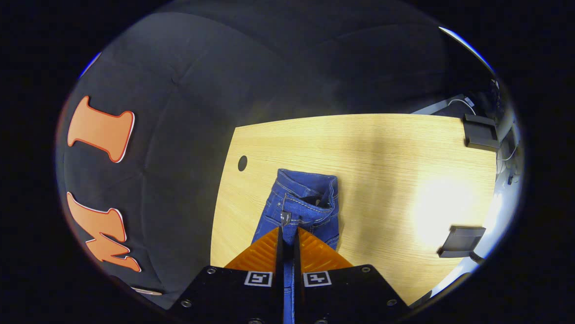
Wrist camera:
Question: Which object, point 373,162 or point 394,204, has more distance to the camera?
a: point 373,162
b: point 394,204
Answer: a

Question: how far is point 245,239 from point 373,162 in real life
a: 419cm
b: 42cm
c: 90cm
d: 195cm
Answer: b

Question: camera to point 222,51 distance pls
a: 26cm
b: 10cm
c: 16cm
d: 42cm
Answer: d

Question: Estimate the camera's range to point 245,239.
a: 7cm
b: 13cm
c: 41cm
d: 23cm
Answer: c

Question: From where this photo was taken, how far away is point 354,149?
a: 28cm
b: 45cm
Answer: a

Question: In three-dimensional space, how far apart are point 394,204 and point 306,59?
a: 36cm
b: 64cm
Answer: b

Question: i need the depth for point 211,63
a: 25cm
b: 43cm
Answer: b

